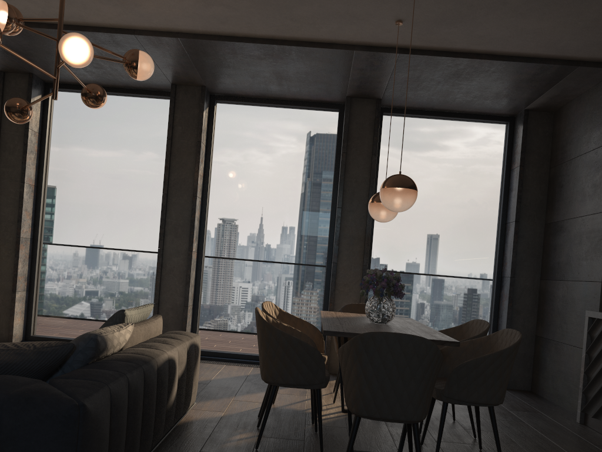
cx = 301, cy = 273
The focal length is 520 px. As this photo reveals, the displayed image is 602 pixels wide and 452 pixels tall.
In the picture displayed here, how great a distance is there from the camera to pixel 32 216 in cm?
591

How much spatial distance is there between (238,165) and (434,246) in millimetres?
2412

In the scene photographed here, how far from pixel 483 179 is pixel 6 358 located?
517 cm

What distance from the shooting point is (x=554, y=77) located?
15.4 feet

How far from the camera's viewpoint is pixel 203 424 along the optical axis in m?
3.53

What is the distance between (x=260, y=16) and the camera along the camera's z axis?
13.4 ft

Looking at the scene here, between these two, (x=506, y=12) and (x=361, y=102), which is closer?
(x=506, y=12)

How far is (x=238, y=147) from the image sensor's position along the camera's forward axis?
594 centimetres

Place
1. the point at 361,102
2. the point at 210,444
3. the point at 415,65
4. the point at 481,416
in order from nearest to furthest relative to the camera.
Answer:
the point at 210,444 → the point at 481,416 → the point at 415,65 → the point at 361,102

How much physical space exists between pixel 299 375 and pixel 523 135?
4.01 meters

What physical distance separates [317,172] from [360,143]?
604mm

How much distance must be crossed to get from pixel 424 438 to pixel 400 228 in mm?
2954

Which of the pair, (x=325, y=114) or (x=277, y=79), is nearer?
(x=277, y=79)

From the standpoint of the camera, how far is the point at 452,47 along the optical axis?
4358 mm

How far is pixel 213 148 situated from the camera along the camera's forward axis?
5.95 metres

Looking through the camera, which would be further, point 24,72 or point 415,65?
point 24,72

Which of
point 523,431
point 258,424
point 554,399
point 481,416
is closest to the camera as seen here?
point 258,424

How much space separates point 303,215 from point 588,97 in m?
3.04

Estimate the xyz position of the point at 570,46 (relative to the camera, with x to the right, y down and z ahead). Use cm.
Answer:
(216, -182, 415)

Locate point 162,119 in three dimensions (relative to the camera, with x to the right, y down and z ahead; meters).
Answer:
(-1.59, -1.77, 5.96)

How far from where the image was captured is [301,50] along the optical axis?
454cm

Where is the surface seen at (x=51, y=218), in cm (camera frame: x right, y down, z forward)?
(-289, -64, 600)

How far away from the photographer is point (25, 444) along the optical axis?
179 cm
